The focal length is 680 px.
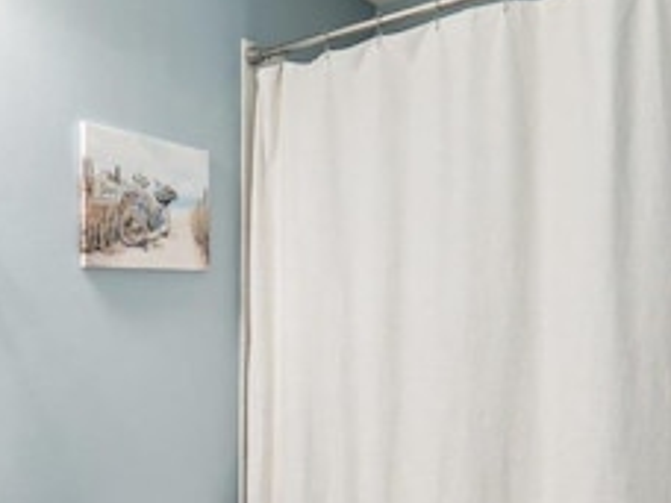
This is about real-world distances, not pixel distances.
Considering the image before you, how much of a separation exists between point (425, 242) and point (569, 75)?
416 millimetres

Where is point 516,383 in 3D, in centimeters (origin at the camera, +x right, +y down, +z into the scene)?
(34, 27, 144)

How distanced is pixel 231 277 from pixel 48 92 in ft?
2.13

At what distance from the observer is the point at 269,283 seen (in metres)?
1.68

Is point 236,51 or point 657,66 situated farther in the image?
point 236,51

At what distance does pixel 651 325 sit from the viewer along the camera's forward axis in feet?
4.31

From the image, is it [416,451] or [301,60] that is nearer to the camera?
[416,451]

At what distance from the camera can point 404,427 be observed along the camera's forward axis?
1.50 m

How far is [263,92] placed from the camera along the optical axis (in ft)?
5.56

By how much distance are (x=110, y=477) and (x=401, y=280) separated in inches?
29.3

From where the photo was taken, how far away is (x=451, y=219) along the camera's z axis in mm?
1491

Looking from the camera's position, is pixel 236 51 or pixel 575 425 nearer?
pixel 575 425

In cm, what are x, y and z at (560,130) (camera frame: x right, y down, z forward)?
(40, -23, 141)

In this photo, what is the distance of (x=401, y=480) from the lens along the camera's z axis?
59.1 inches

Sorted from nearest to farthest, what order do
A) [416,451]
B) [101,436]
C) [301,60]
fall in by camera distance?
[101,436] → [416,451] → [301,60]

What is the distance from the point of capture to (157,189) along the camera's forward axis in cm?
139

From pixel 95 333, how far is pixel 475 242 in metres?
0.79

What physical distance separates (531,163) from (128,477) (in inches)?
40.6

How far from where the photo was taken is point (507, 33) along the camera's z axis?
146cm

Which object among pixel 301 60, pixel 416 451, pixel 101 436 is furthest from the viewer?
pixel 301 60

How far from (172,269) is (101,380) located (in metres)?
0.30

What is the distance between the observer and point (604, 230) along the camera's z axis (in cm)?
133

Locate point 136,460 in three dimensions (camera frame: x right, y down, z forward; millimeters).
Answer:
(-426, 434, 1328)
